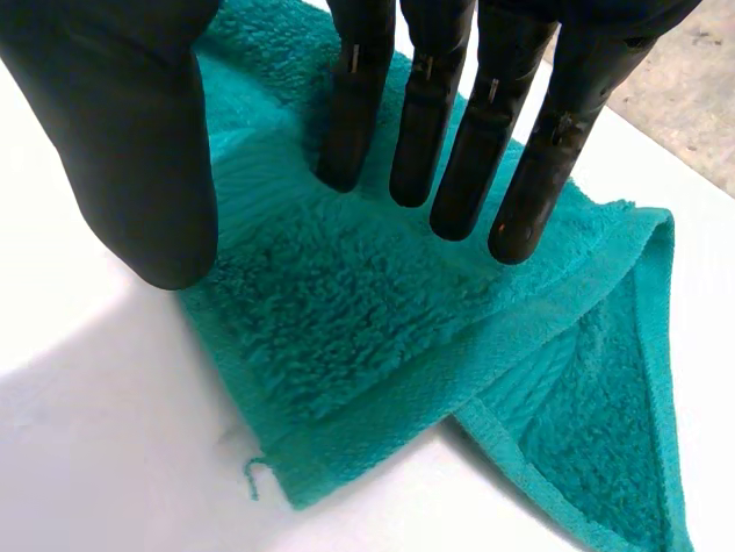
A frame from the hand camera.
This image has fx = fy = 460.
Query: What depth would a depth sensor at the camera report for pixel (650, 155)? I need it in inches.
Result: ~19.2 inches
Query: Pixel (651, 62) — depth? I need it in inches.
Result: ~20.8 inches
Query: the depth at pixel (712, 110)? I need it in inches.
Result: ~20.5 inches
Query: I'm trying to tell which is farther from the camera, pixel (665, 117) or pixel (635, 151).
Result: Pixel (665, 117)
Query: Tell me how far into the scene pixel (720, 144) sits, measured from the camera. I need it in inches.
Result: ~20.9 inches
Query: Camera-to-pixel (614, 102) range? I need it in inches.
Result: ~22.1 inches
Query: Give the 3D distance separating pixel (651, 62) and pixel (614, 102). I need it in inches.
Result: ~2.2 inches
